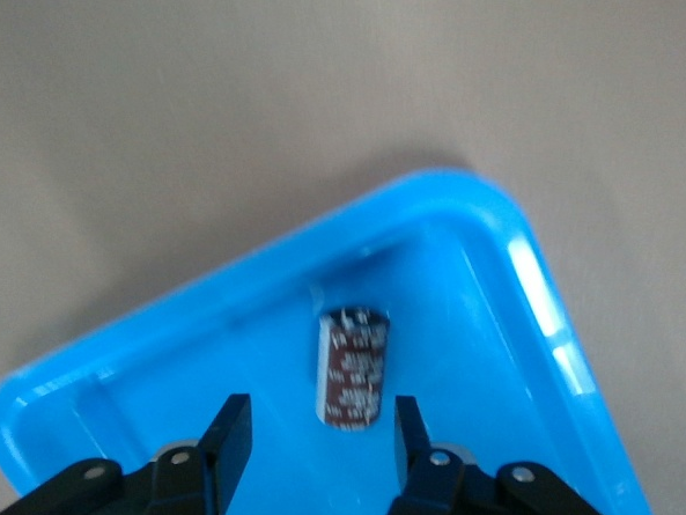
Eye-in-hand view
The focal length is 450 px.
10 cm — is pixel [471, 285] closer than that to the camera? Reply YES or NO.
NO
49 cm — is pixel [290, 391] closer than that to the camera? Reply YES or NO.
YES
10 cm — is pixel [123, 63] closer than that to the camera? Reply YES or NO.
NO
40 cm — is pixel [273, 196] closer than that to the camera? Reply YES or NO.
YES
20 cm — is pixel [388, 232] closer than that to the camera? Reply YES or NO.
YES
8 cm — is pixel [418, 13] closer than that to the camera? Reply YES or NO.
NO
